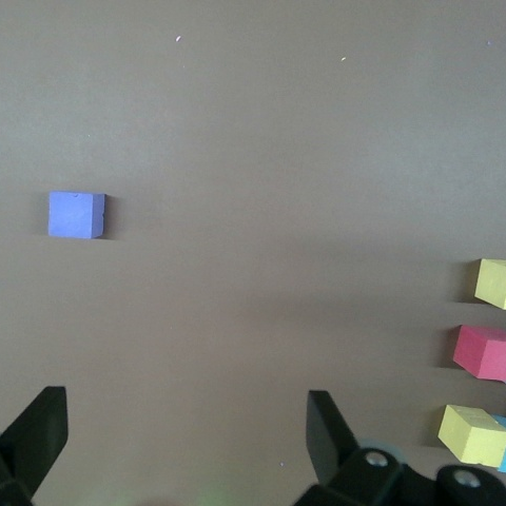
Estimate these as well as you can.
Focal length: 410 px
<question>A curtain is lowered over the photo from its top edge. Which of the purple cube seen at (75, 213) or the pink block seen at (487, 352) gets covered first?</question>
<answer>The purple cube.</answer>
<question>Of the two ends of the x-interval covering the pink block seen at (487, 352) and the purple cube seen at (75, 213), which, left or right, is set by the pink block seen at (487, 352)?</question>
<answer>Right.</answer>
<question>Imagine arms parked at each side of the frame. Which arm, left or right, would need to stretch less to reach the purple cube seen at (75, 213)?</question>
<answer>Left.</answer>
